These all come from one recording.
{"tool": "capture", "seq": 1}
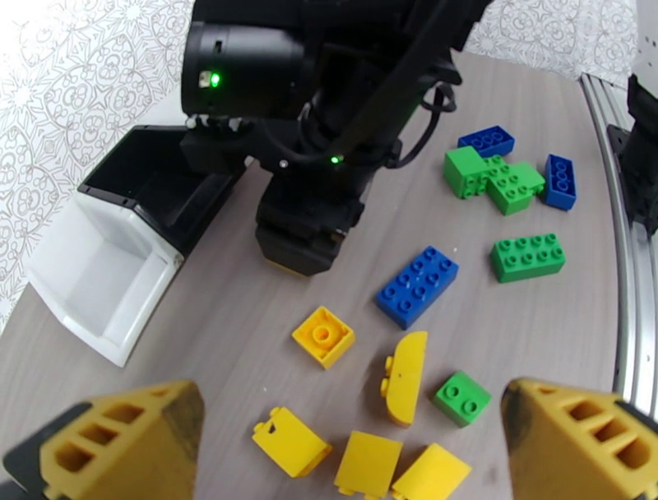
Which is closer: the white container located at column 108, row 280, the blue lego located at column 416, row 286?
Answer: The nearer one is the blue lego.
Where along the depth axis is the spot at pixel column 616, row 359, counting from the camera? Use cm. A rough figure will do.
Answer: It's 21 cm away.
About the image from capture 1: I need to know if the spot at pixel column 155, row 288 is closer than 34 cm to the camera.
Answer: yes
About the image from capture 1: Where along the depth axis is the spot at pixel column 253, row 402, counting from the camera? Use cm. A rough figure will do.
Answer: 23 cm or so.
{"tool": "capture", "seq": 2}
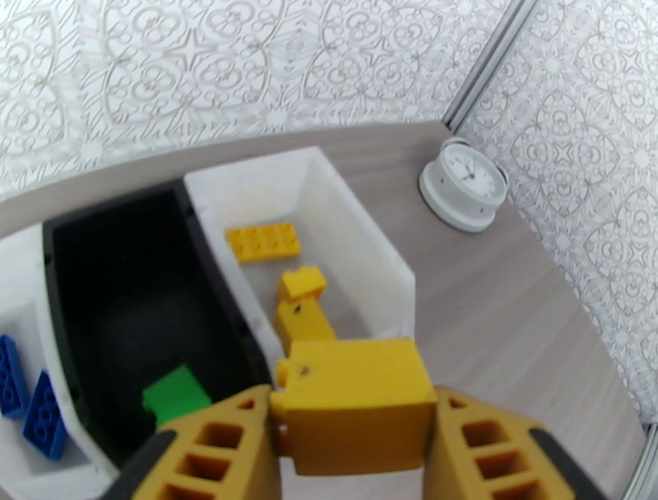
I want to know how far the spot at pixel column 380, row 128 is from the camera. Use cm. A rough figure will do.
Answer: Estimated at 49 cm.
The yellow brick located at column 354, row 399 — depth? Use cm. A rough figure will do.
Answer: It's about 8 cm away.
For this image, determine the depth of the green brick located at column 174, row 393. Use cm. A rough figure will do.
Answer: 18 cm.
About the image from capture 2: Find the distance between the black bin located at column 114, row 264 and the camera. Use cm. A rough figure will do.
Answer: That's 23 cm.
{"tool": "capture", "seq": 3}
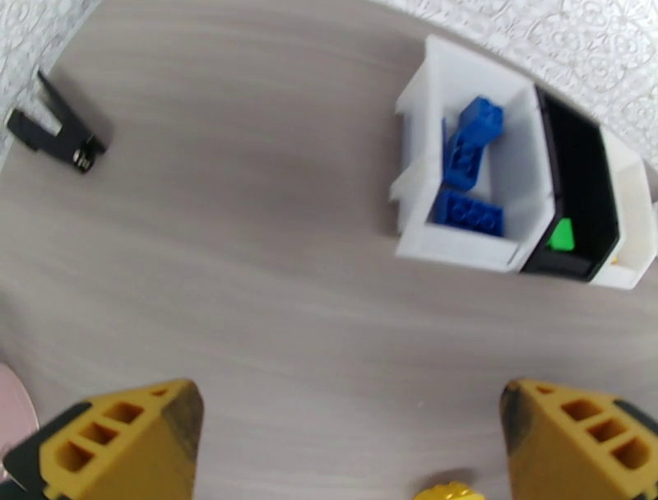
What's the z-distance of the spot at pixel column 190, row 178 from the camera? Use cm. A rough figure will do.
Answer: Approximately 25 cm.
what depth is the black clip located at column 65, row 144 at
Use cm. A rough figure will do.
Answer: I'd say 20 cm.
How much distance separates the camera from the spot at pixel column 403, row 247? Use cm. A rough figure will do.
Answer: 25 cm, roughly.
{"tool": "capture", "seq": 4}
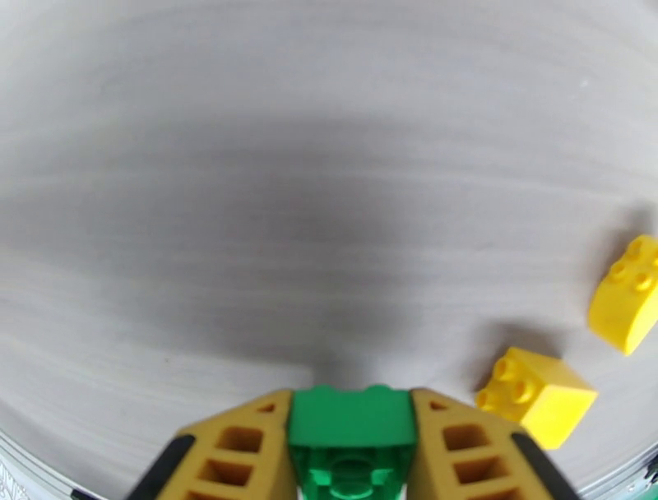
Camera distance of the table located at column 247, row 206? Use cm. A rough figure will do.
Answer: Roughly 11 cm from the viewpoint.
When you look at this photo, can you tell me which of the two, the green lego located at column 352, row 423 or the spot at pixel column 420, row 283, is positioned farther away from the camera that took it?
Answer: That would be the spot at pixel column 420, row 283.
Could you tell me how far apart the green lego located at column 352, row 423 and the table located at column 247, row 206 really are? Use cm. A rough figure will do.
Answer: 7 cm
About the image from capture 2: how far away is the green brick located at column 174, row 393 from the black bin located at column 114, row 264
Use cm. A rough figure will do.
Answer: Close to 12 cm.
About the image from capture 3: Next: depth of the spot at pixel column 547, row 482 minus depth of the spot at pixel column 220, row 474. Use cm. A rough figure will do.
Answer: My estimate is -15 cm.
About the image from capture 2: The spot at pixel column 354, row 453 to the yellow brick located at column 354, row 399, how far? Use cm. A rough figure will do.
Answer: About 2 cm, straight-line.
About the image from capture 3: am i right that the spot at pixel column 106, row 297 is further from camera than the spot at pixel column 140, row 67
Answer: no
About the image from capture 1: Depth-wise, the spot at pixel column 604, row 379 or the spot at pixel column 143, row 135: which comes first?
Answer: The closer one is the spot at pixel column 604, row 379.
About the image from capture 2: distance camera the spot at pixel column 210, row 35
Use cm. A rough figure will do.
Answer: It's about 28 cm away.
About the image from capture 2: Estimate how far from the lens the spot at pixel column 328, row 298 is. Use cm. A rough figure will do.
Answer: I'd say 30 cm.
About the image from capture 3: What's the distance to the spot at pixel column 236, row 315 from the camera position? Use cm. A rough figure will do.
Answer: It's 24 cm away.
